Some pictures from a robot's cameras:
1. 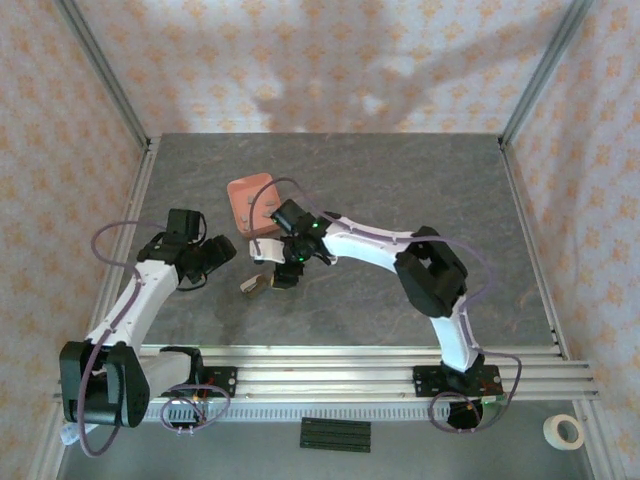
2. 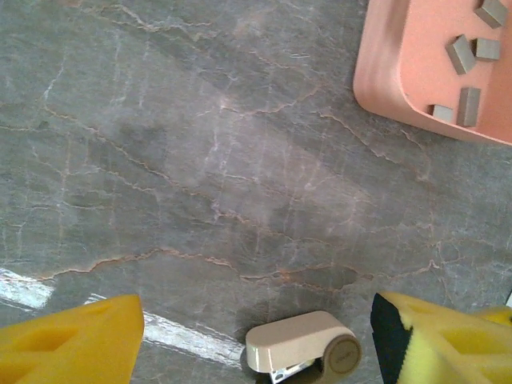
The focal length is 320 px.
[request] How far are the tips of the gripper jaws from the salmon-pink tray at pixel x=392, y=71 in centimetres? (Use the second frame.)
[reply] The gap is 13.1 centimeters.
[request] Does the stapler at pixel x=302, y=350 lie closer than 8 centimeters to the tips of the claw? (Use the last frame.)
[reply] no
